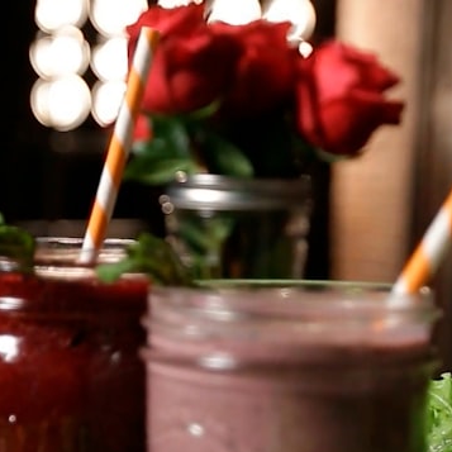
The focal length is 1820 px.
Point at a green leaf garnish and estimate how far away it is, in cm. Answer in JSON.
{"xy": [148, 262], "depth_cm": 54.5}
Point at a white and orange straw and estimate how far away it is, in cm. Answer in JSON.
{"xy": [120, 143], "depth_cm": 59.9}
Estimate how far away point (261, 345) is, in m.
0.518
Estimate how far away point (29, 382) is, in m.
0.566
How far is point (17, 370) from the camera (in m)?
0.567
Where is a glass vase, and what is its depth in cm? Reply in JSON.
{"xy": [239, 226], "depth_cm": 92.8}
